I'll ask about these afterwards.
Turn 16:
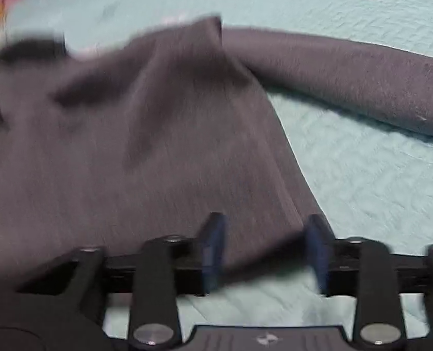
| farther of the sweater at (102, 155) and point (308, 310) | The sweater at (102, 155) |
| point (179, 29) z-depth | 34.3 cm |
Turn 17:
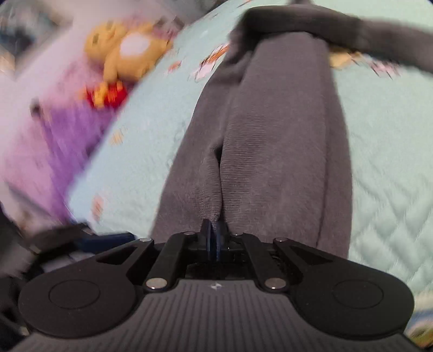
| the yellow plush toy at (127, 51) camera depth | 105.5 cm |
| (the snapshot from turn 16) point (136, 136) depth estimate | 32.2 cm |
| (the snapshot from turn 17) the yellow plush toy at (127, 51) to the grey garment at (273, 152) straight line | 138.3 cm |
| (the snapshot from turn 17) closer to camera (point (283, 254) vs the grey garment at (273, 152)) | Point (283, 254) |
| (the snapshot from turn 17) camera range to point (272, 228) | 11.3 cm |
